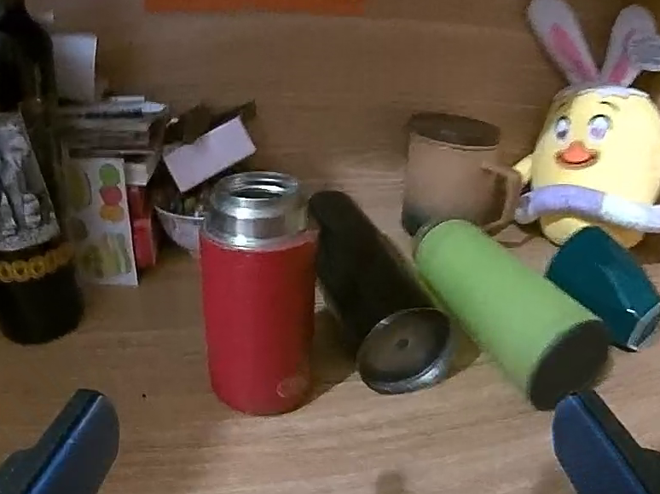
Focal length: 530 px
Would the chick toy have to shift right in the image to move horizontally toward the mug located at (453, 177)? -> No
Would the mug need a longer hook than the red cup to pull it in to the camera? -> Yes
Scanning the photo bottom row first and moving up, which gets encountered later, the chick toy or the red cup? -> The chick toy
In 'from the camera, the chick toy is on the ___ of the red cup', which option is correct, right or left? -> Right
Sorting objects by depth in ascending order, with depth measured from the camera, which comes last, the mug or the red cup? -> The mug
If you pull the mug toward the centre of the photo, on which side of it are you, left or right? -> Left
